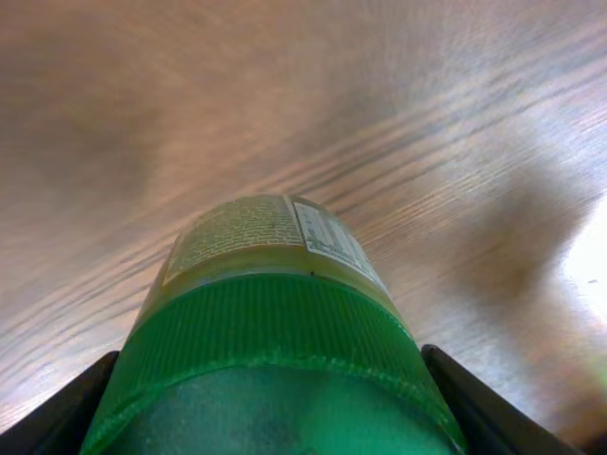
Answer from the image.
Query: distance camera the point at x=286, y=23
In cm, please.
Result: 18.5
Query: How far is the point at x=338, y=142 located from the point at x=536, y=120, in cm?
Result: 11.2
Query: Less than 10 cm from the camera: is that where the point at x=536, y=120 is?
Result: No
